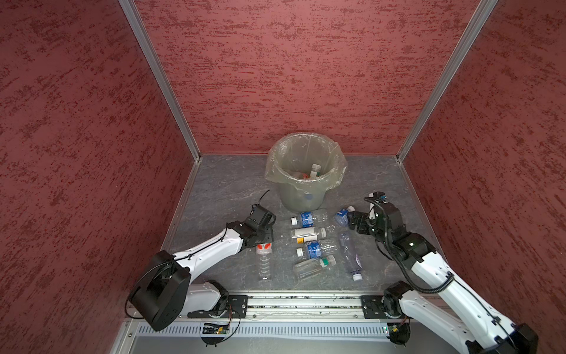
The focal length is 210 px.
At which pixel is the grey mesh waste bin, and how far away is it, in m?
(304, 166), 1.021 m
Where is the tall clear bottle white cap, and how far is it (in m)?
(353, 253), 0.885 m
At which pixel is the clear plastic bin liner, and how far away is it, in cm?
(308, 163), 101.0 cm
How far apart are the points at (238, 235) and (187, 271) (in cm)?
17.3
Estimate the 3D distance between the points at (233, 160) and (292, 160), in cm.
40.4
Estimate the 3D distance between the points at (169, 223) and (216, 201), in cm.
24.2
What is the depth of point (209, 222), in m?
0.979
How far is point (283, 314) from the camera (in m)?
0.747
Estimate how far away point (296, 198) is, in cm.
91.8
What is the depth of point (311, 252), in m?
0.826
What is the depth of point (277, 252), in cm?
88.7
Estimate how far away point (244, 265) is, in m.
0.857
